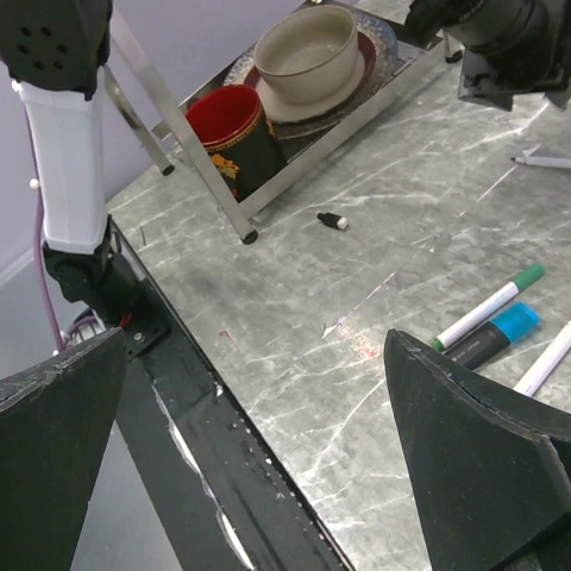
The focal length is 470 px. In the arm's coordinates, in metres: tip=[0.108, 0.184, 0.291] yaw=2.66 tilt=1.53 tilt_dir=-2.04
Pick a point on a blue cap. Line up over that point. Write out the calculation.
Blue cap: at (520, 318)
Going straight down, the gripper lands at: (419, 516)
Gap right in the image ≈ 0.113 m
Gap up in the image ≈ 0.144 m
Image right, in the arm's axes = (cos(yaw), sin(yaw)) = (cos(2.66), sin(2.66)) = (-0.886, 0.463)
Image up, in the arm's axes = (-sin(yaw), cos(yaw)) = (-0.463, -0.886)
Move = gap right × image right + gap up × image up = 0.113 × (-0.886, 0.463) + 0.144 × (-0.463, -0.886) = (-0.167, -0.075) m
Goal = tip + move = (0.108, 0.184) + (-0.167, -0.075) = (-0.059, 0.109) m
Length of the move = √((-0.167)² + (-0.075)²) = 0.183 m
Lined up already (within 0.02 m)? 0.183 ≥ 0.02, so no
